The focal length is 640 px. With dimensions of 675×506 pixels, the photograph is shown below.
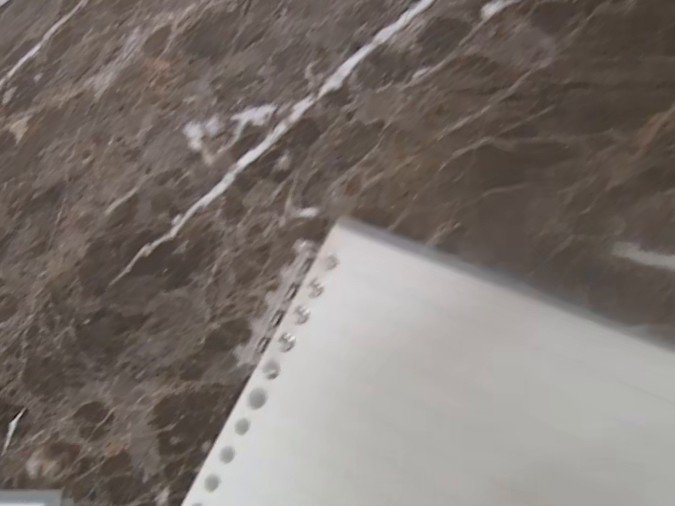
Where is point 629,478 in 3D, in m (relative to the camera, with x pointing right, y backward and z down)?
(0.071, -0.154, 0.052)

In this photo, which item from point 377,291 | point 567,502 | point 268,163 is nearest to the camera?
point 567,502

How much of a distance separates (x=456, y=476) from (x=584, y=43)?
0.459ft

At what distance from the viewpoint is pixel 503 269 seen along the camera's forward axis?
0.651 ft

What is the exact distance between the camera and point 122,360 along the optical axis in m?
0.239

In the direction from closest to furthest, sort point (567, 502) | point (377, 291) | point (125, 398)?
point (567, 502), point (377, 291), point (125, 398)

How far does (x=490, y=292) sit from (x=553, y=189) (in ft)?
0.125

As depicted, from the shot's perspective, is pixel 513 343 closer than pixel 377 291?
Yes

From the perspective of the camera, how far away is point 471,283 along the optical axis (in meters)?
0.194

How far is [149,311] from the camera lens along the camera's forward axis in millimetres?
246

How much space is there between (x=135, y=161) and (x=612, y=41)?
19.0cm

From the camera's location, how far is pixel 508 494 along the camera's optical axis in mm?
162

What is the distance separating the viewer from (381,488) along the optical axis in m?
0.176

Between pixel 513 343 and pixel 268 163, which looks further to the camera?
pixel 268 163

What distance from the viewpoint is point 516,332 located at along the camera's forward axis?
182 mm

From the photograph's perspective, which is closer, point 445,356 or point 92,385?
point 445,356

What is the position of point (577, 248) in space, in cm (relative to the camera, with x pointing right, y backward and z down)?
(6.9, -19.3, 0.0)

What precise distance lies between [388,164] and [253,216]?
0.175ft

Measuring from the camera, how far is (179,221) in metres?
0.261

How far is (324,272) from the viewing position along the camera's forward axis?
21.1 centimetres

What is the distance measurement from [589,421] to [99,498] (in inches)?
6.44

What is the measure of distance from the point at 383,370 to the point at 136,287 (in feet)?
0.379

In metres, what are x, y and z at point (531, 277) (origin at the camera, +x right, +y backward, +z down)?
(0.057, -0.194, 0.008)
